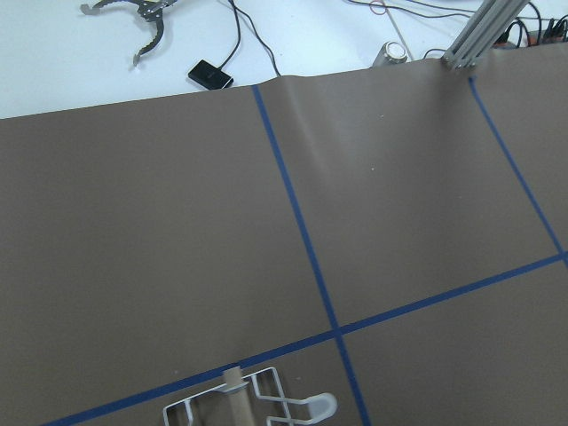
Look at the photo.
Based on this photo, what's the distance between the surface at (x=35, y=151) and the surface at (x=60, y=271)?
About 17.1 centimetres.
Based on this photo, what's the distance between the surface at (x=325, y=206) and the surface at (x=113, y=47)?
About 49.3 centimetres.
Based on this photo, what's the distance between the surface at (x=40, y=20) and the surface at (x=53, y=122)?
About 30.3 centimetres.
